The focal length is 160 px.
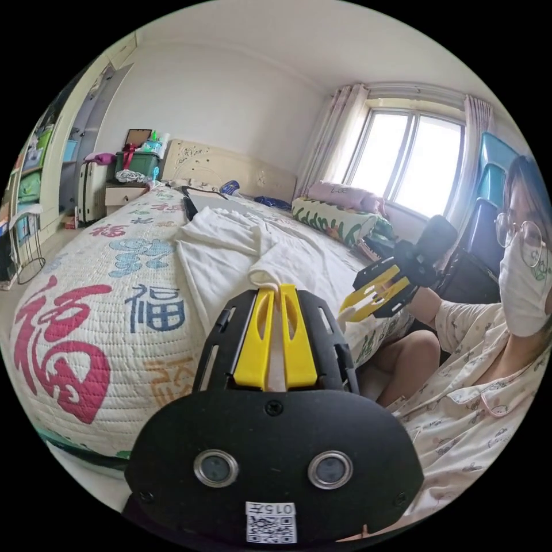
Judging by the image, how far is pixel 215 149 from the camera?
2141 mm

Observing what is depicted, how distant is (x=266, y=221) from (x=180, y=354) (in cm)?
94.2

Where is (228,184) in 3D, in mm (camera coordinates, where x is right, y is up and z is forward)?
(-922, 1724, 2539)

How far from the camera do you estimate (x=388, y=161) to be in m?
1.886

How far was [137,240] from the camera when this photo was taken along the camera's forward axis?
1.204 feet

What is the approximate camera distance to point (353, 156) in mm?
2299

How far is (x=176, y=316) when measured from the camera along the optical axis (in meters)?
0.236

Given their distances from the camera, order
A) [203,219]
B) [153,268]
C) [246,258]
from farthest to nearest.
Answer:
[203,219] → [246,258] → [153,268]

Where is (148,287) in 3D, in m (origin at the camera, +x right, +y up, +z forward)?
(-0.258, -0.013, 0.255)

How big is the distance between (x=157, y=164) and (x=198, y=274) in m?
2.817

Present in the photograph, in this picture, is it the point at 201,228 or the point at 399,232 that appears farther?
the point at 399,232

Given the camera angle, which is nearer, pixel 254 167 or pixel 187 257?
pixel 187 257

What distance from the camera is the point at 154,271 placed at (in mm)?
295

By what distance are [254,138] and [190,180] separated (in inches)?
57.37

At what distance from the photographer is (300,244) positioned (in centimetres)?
72.0

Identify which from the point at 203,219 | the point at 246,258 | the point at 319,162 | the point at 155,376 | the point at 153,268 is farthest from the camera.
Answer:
the point at 319,162

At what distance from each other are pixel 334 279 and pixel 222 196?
83.28 inches

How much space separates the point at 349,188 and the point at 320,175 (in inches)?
45.94

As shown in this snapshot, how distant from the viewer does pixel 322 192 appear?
1983 millimetres

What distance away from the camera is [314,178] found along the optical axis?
2.627 meters

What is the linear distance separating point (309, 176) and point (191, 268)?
10.621 ft

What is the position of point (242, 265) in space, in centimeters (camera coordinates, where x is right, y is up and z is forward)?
(-9.1, 3.6, 39.2)

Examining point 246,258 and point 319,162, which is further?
point 319,162
